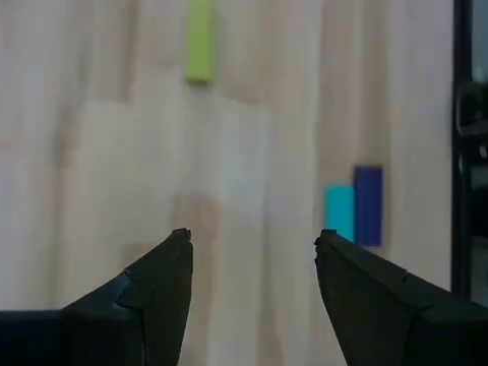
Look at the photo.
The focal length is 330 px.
Operator: What's the forward offset of the yellow-green block from the fingertips along the tool axis? No need to be exact. Don't use digits.
Robot: Twenty-four centimetres.
Operator: Is it an upward or downward move in the gripper's image to point at the yellow-green block?
Robot: Up.
Operator: quick check: the yellow-green block left or right of the tool tip
Robot: Left.
